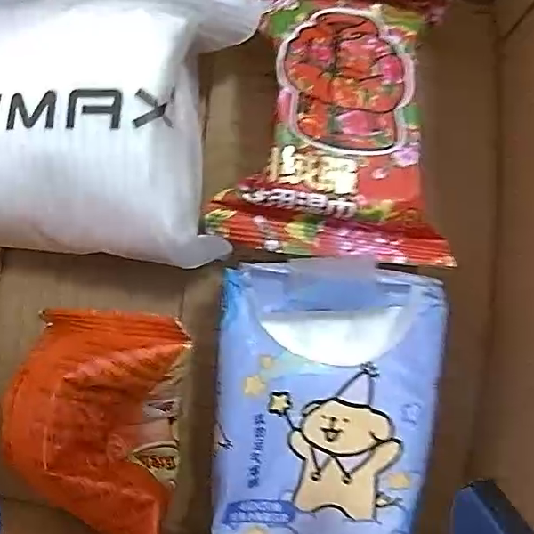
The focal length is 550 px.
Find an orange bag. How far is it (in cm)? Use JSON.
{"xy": [94, 424], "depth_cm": 16.4}
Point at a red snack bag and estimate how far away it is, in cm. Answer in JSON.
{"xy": [337, 114], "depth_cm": 16.7}
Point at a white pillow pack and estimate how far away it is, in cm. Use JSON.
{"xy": [68, 123], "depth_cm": 15.9}
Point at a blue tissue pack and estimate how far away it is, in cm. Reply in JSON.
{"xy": [330, 417], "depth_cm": 16.9}
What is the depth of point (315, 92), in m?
0.167
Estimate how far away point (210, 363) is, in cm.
20.8
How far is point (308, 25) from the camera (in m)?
0.170
